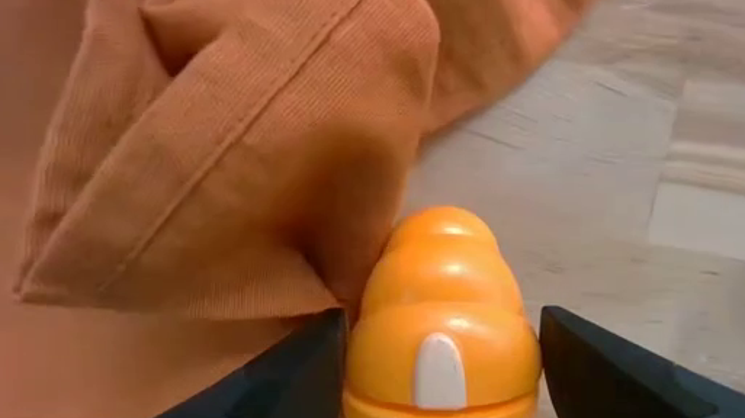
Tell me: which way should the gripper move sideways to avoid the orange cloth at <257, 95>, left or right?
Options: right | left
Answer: right
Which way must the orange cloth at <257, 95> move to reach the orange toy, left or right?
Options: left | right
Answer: right
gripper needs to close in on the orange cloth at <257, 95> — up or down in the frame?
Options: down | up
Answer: up
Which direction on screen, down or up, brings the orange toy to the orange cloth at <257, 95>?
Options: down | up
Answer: up
